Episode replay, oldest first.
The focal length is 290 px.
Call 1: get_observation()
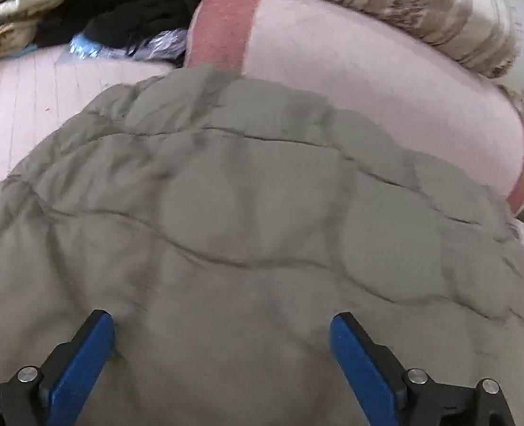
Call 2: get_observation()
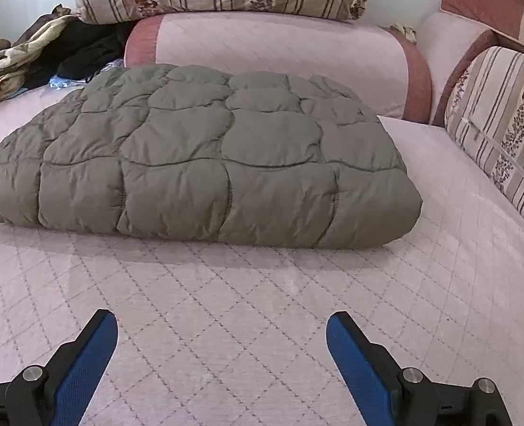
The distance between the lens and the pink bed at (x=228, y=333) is 22.9 cm.
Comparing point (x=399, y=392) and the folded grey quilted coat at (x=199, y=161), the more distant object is the folded grey quilted coat at (x=199, y=161).
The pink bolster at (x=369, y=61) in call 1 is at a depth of 40.3 cm.
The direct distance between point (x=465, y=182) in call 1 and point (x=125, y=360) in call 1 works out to 33.7 cm.
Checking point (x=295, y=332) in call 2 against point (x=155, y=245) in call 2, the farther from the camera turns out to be point (x=155, y=245) in call 2.
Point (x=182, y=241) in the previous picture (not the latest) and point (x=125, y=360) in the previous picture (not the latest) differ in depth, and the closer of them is point (x=125, y=360) in the previous picture (not the latest).
